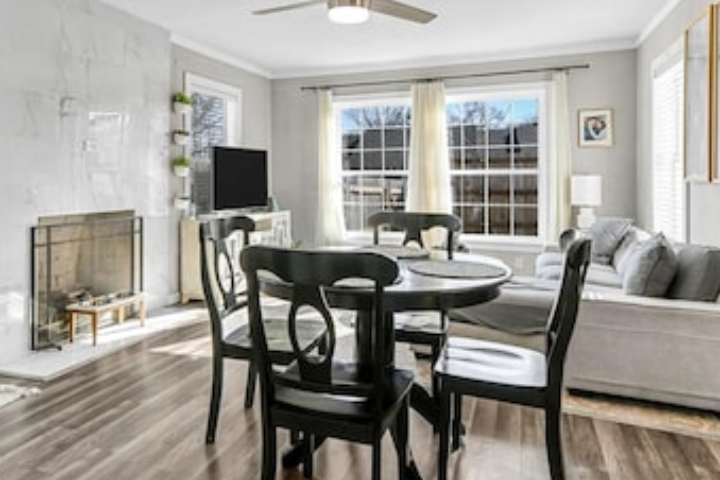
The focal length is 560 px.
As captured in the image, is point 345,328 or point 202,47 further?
point 202,47

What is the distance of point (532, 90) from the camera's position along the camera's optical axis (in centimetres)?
616

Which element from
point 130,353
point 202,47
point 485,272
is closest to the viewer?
point 485,272

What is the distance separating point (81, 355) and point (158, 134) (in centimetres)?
209

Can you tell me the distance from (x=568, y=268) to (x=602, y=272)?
108 inches

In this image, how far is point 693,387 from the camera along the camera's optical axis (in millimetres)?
3139

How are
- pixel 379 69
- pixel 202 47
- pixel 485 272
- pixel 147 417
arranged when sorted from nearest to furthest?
pixel 485 272 → pixel 147 417 → pixel 202 47 → pixel 379 69

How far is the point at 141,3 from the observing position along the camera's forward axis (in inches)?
165

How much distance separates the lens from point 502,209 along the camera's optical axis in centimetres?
649

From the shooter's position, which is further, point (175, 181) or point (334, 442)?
point (175, 181)

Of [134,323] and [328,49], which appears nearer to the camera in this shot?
[134,323]

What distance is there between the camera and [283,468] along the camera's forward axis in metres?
2.47

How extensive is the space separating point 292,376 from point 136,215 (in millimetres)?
3227

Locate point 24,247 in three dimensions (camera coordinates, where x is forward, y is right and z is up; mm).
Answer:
(3649, -2291, -44)

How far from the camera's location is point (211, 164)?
578 centimetres

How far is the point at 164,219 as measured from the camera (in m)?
5.15

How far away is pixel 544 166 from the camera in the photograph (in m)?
6.23

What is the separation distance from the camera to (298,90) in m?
6.94

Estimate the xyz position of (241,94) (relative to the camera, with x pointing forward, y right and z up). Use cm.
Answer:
(633, -141, 172)

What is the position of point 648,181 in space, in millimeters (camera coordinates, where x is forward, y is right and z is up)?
(5393, 2616, 569)

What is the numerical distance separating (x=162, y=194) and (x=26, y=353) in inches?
72.9

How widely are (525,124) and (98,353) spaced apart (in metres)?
4.83

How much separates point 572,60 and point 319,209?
10.7 ft
